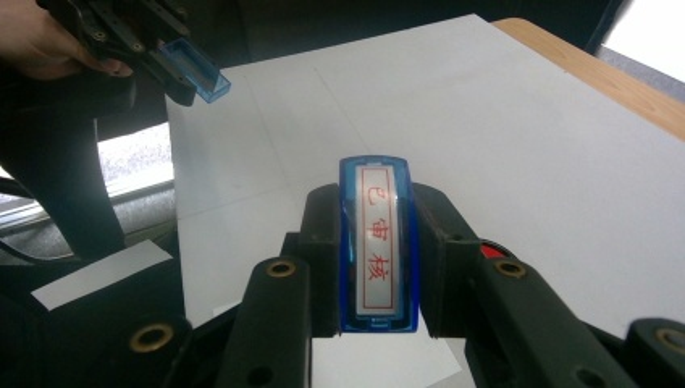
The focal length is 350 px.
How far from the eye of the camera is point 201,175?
0.360m

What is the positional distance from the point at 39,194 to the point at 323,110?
34.0cm

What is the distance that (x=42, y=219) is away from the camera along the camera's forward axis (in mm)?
1299

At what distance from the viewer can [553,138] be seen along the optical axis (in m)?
0.373

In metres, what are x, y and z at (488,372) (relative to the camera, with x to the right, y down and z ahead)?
(0.028, 0.034, 0.067)

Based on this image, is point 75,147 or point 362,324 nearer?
point 362,324

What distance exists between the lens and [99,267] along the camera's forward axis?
33.2 centimetres

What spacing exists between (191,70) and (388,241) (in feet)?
0.814

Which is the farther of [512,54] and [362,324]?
[512,54]

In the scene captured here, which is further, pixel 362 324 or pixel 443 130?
pixel 443 130

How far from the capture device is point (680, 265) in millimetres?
270

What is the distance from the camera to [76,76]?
1.091 ft

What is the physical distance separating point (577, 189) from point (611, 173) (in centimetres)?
4.6

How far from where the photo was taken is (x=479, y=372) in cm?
7.0

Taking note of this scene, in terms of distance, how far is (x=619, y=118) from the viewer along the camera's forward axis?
0.389 metres

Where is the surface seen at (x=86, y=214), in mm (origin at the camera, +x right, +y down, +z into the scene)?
(-322, 26, 439)

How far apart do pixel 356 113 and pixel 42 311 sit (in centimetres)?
34.5

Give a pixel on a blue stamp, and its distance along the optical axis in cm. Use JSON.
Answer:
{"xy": [378, 243], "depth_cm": 8.4}
